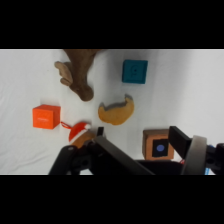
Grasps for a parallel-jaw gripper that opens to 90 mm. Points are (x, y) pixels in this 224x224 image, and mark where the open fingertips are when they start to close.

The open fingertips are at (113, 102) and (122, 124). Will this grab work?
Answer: Yes

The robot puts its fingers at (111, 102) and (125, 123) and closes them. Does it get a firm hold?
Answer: Yes

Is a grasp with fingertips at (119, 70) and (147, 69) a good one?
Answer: Yes

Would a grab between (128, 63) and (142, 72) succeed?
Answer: No

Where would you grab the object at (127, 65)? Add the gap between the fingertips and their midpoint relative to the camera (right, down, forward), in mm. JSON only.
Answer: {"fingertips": [[119, 72], [147, 73]], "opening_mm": 78, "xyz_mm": [57, -111, 330]}

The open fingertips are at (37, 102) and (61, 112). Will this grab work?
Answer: Yes

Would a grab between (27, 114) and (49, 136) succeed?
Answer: No

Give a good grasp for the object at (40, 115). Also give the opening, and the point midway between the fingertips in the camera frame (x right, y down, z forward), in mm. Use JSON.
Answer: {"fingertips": [[36, 105], [60, 126]], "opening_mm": 89, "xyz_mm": [-189, 7, 358]}

